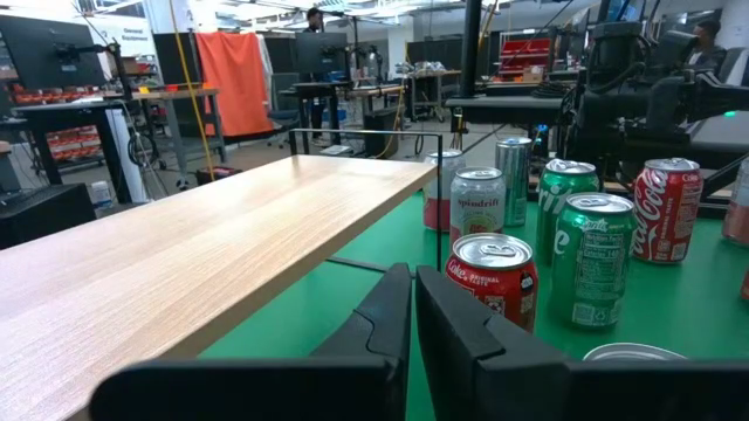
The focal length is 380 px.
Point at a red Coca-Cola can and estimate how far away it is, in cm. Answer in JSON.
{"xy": [670, 179], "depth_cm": 43.0}
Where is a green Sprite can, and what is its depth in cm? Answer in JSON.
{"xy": [597, 222], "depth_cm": 32.3}
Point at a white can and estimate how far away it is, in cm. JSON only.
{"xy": [476, 188], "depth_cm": 43.7}
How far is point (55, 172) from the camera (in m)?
2.60
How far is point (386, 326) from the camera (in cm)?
6.7
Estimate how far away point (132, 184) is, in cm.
307.9
